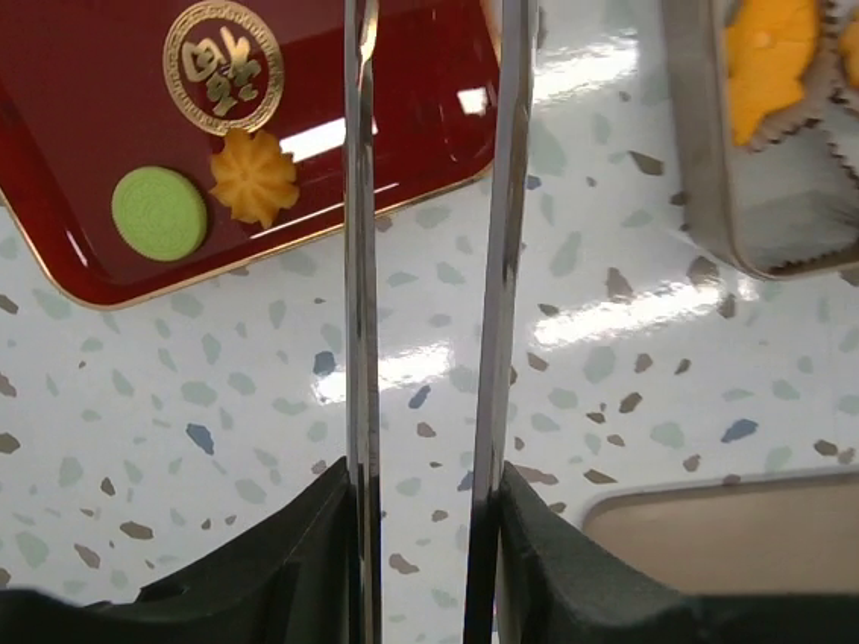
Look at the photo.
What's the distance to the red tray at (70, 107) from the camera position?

The red tray at (70, 107) sits about 277 mm away.

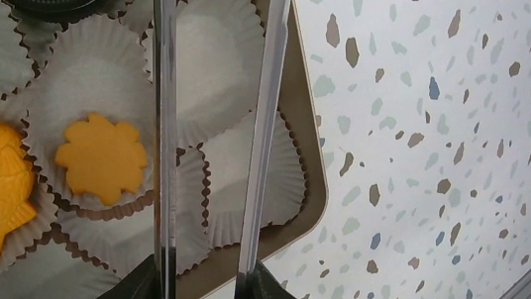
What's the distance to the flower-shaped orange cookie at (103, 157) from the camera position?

The flower-shaped orange cookie at (103, 157) sits about 189 mm away.

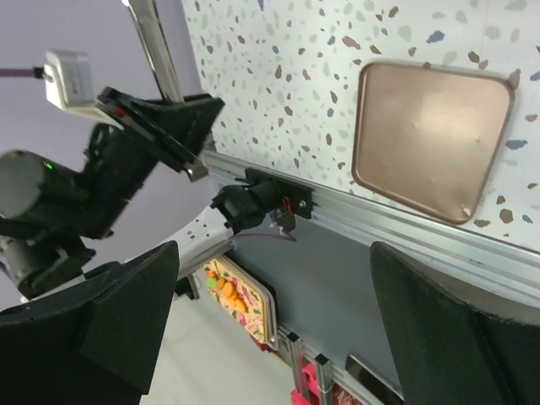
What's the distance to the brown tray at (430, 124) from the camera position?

The brown tray at (430, 124) sits about 411 mm away.

